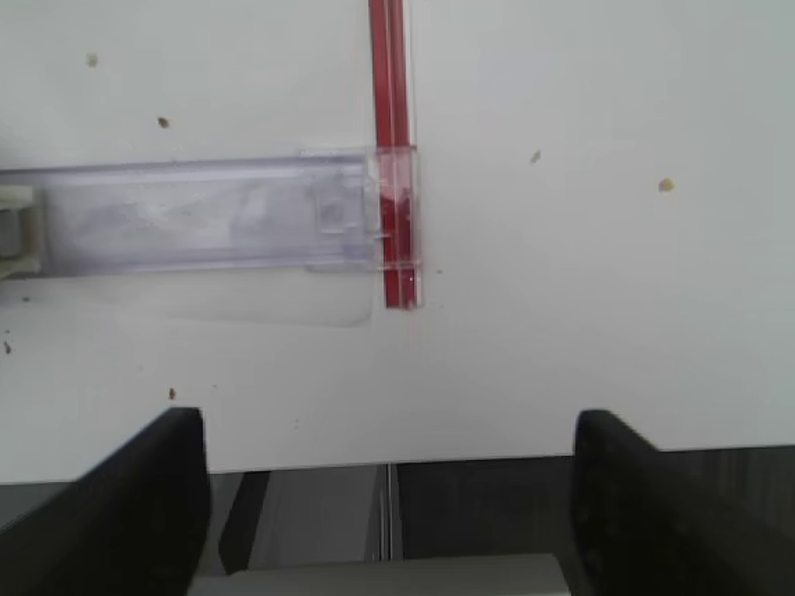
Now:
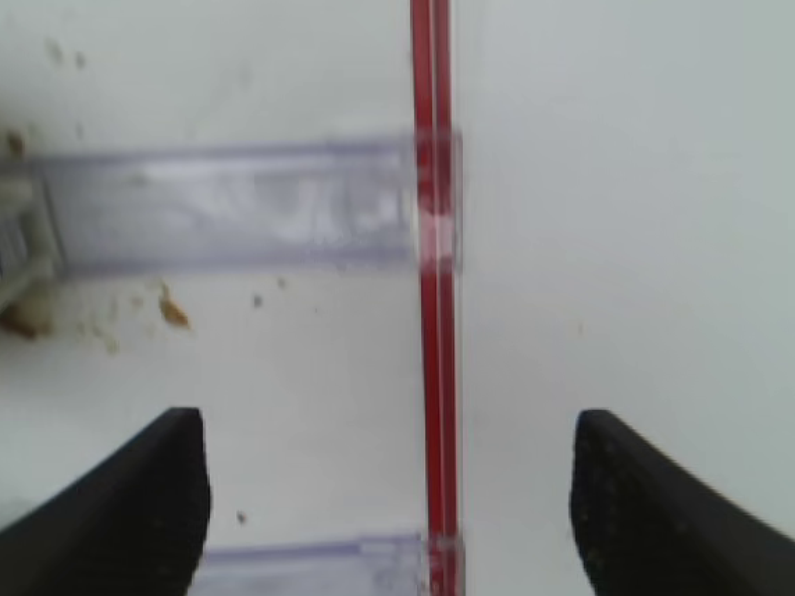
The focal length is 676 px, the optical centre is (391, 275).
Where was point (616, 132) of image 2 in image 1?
out of view
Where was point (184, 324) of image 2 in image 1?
out of view
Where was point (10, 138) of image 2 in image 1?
out of view
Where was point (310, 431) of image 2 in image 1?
[242, 12]
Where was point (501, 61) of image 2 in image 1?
out of view
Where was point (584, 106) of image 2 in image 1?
out of view
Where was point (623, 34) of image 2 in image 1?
out of view
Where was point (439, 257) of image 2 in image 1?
out of view
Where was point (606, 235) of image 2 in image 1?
out of view
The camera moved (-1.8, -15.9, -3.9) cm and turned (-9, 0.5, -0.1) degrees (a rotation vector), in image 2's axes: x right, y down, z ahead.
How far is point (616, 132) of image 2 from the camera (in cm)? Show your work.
Match in image 1: out of view, so can't triangulate
Estimated depth: about 19.0 cm
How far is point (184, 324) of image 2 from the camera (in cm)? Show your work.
Match in image 1: out of view, so can't triangulate
Estimated depth: about 20.8 cm
